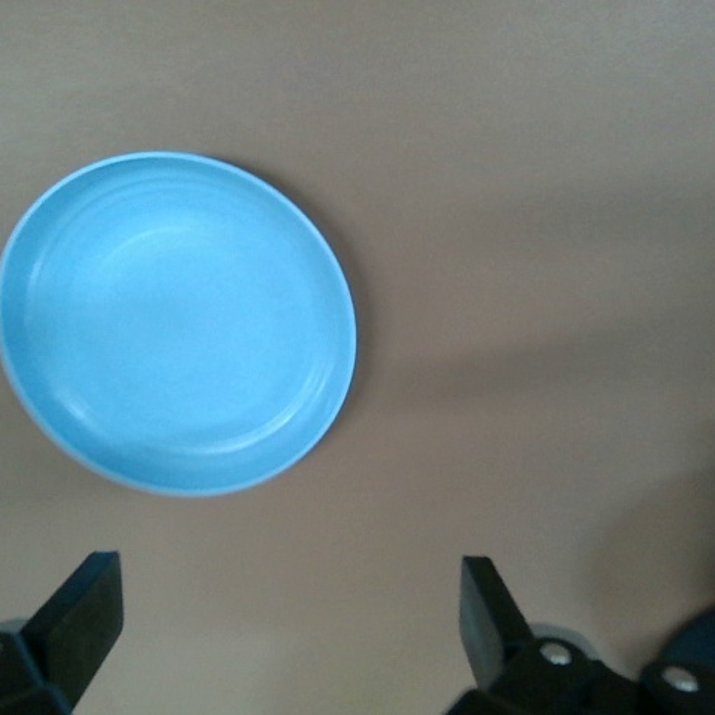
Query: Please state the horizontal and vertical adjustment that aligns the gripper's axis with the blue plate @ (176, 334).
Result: 3.1 inches left; 2.1 inches up
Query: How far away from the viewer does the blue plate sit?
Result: about 13.1 inches
